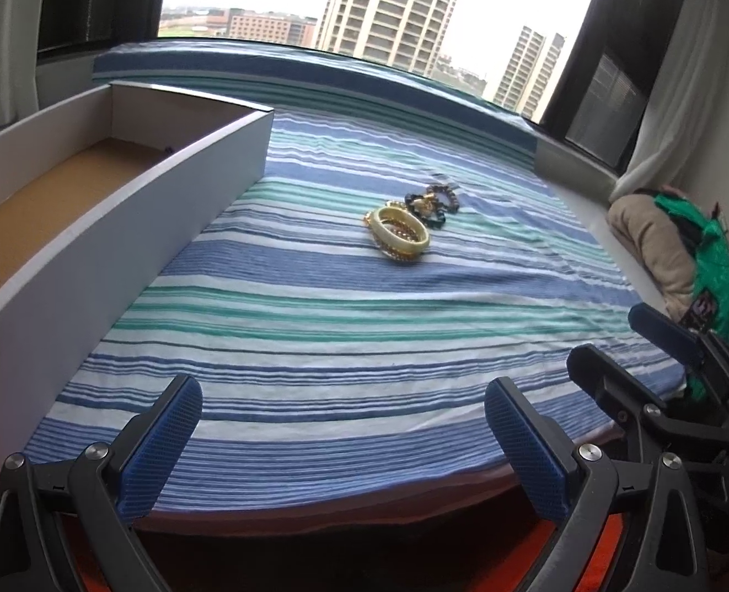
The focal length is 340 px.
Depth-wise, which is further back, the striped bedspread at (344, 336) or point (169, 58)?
Point (169, 58)

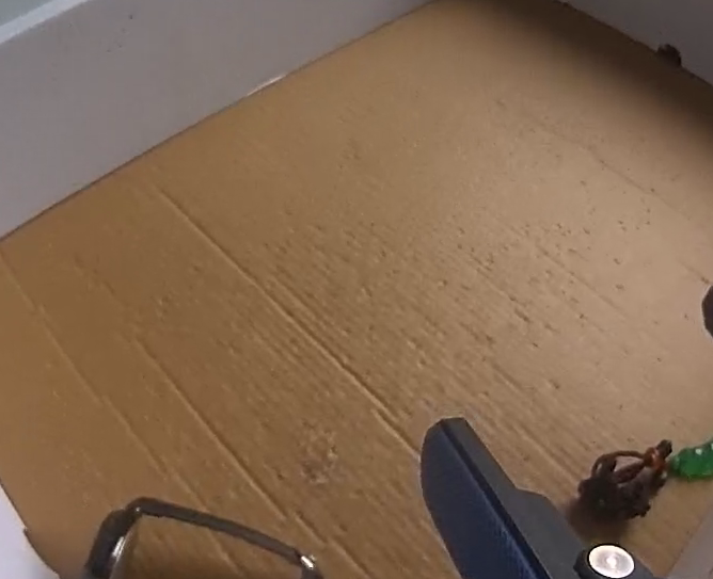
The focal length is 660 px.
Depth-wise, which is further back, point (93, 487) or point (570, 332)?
Point (570, 332)

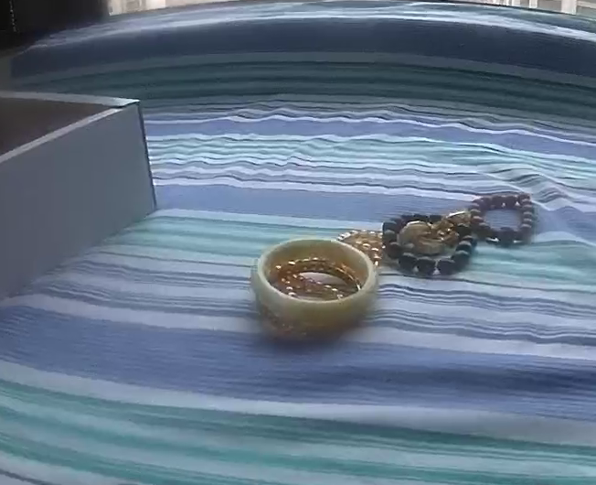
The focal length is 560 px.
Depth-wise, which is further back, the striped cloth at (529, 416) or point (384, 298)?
Point (384, 298)

